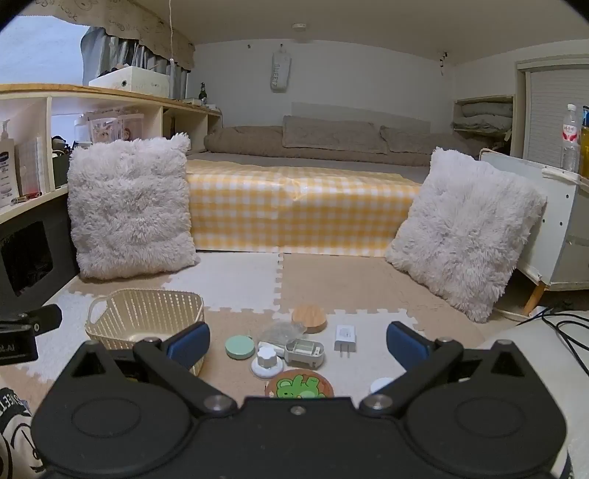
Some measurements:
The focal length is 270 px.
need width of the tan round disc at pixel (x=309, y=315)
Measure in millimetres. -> about 66 millimetres
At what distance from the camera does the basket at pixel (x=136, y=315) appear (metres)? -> about 0.441 metres
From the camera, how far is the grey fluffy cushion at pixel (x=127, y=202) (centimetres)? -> about 57.5 centimetres
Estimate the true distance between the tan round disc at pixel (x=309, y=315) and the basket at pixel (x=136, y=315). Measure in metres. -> about 0.338 metres
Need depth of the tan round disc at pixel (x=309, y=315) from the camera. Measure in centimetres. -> about 52.3 centimetres
